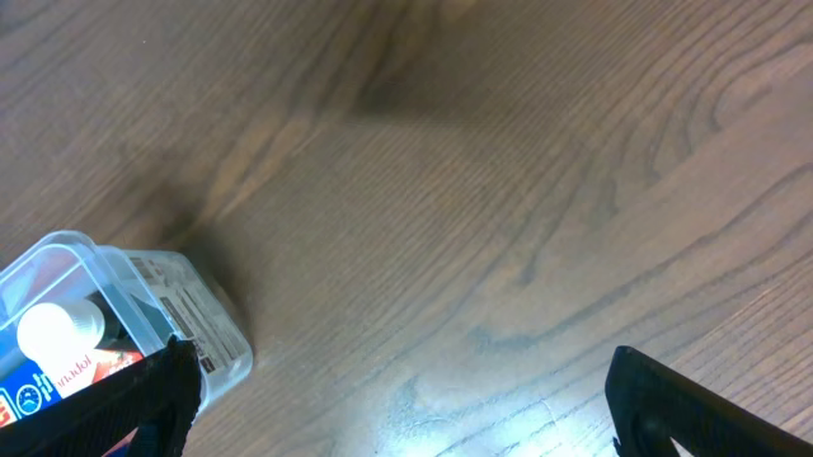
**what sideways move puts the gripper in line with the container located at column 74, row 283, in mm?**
left 192mm

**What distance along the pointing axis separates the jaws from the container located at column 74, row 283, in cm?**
12.9cm

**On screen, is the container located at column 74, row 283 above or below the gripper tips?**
above

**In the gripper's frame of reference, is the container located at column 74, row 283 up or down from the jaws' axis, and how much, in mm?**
down 58mm

